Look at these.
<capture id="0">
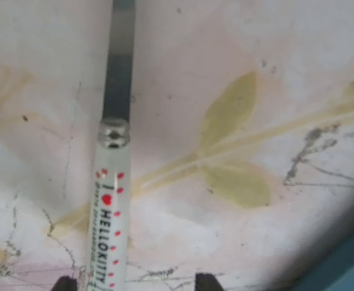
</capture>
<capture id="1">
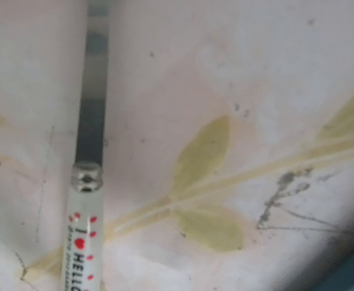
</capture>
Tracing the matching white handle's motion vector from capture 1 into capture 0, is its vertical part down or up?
up
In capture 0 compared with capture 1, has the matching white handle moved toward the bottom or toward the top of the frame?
toward the top
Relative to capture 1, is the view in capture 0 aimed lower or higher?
lower
